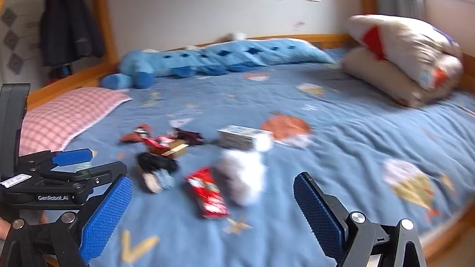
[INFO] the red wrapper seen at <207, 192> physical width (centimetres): 4
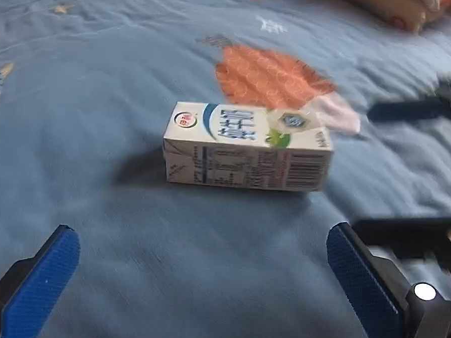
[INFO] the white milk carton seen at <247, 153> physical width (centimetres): 6
